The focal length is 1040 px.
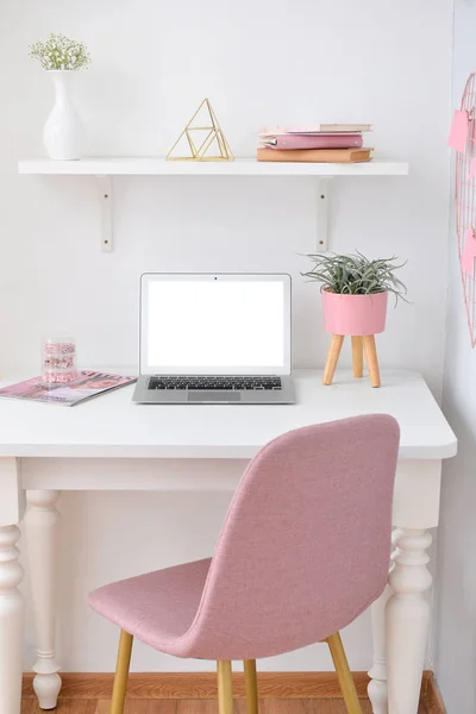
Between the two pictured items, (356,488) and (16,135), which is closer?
(356,488)

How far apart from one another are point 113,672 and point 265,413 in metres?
0.92

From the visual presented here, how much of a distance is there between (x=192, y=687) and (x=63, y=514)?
54 centimetres

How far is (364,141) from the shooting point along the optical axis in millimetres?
2412

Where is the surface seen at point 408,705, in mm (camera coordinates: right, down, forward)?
(331, 675, 2025)

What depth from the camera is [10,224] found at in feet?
8.11

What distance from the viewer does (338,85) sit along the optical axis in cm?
239

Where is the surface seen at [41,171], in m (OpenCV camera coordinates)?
(-0.42, -0.39, 2.22)

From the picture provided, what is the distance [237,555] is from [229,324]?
0.86m

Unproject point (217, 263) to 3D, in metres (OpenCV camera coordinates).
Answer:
(-0.05, -0.22, 2.48)

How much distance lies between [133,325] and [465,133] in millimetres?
902

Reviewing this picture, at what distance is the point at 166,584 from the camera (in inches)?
79.3

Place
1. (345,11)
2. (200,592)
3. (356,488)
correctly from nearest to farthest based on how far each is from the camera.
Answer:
(356,488), (200,592), (345,11)

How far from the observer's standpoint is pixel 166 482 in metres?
1.99

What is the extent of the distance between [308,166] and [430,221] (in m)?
0.41

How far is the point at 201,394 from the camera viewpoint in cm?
223

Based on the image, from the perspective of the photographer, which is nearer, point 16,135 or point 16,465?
point 16,465

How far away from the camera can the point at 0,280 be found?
250 cm

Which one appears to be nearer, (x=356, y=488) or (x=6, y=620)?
(x=356, y=488)

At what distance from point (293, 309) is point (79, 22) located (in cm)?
83

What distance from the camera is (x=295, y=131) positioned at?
7.11 ft

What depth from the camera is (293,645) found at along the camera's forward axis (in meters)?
1.73

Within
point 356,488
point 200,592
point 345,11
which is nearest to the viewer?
point 356,488
